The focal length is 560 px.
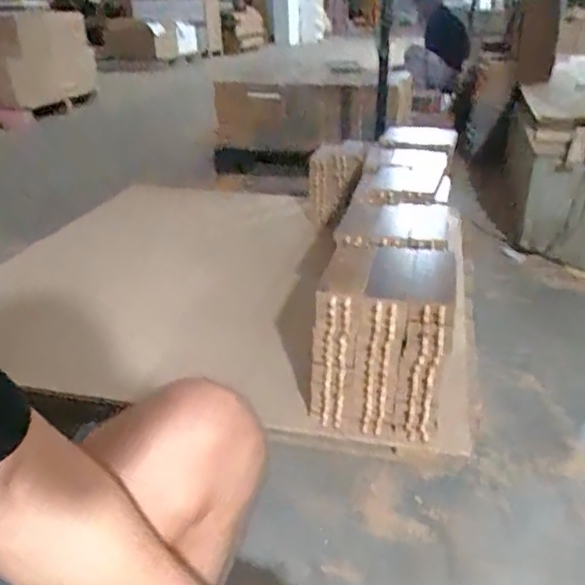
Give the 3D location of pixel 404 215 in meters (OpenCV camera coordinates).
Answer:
(0.230, -0.158, 1.146)

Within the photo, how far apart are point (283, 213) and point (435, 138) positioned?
67.9 cm

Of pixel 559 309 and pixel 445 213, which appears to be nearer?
pixel 445 213

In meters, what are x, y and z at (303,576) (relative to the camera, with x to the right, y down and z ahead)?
(0.017, 0.429, 0.837)

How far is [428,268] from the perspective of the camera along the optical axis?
0.95 meters

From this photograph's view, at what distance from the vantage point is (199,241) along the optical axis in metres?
2.29

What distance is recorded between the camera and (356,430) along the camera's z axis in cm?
89.9

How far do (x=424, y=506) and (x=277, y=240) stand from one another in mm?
1268

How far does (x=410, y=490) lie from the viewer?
97.2cm

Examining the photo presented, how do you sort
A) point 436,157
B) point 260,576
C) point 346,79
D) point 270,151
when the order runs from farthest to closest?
point 270,151 > point 346,79 > point 436,157 > point 260,576

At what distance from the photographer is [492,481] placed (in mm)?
1002

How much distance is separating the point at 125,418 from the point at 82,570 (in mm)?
131

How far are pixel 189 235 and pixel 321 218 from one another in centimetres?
65.0

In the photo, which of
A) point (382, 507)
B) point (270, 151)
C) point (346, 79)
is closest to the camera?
point (382, 507)

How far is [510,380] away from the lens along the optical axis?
4.097 feet

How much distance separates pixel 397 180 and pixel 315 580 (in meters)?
1.01

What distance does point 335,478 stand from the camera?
3.269 feet

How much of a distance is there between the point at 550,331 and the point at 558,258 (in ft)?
1.29

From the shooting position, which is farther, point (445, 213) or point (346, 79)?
point (346, 79)

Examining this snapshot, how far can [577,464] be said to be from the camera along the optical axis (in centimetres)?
103.8

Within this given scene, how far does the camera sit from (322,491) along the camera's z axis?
3.183ft

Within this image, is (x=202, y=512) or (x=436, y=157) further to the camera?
(x=436, y=157)

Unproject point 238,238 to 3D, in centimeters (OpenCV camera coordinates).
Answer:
(-20.2, -20.2, 212.5)
